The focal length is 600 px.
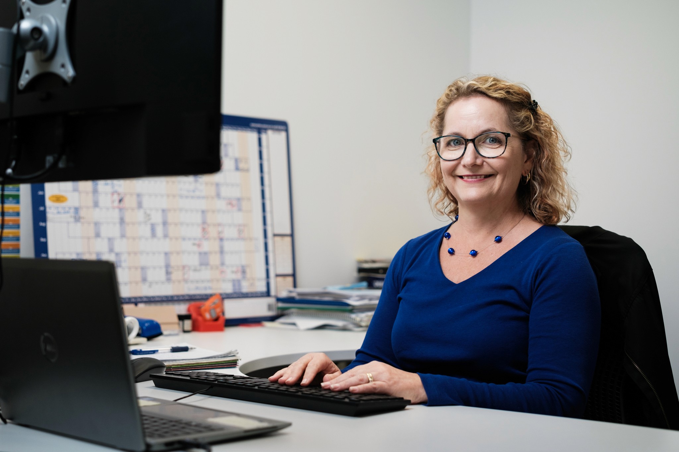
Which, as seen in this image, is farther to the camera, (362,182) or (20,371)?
(362,182)

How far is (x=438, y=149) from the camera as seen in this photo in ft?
4.94

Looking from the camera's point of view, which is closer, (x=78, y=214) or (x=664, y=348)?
(x=664, y=348)

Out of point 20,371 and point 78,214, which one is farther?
point 78,214

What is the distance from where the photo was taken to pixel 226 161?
2.23 m

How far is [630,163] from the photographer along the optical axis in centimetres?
226

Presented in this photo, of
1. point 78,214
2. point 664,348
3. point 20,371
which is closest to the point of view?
point 20,371

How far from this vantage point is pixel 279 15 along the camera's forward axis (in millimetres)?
2346

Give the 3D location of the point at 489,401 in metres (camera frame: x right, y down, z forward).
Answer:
(0.26, 0.30, 1.04)

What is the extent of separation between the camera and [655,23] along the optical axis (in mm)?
2189

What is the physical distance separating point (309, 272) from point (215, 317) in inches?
19.3

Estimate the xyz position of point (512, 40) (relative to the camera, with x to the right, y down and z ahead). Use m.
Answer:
(0.81, -0.86, 2.80)

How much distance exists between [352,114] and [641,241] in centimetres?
123

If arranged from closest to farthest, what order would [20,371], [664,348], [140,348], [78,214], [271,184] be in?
[20,371] → [664,348] → [140,348] → [78,214] → [271,184]

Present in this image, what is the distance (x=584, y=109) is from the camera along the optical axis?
2461mm

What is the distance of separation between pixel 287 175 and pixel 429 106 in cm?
89

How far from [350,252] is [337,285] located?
0.52ft

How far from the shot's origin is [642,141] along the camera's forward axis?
2.22 metres

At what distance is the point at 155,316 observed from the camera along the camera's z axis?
1958 millimetres

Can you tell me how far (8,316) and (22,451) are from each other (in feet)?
0.57

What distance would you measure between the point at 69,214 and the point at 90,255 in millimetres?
150

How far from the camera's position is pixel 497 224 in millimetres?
1432

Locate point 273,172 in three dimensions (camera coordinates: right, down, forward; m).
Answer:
(-0.25, -0.20, 2.31)
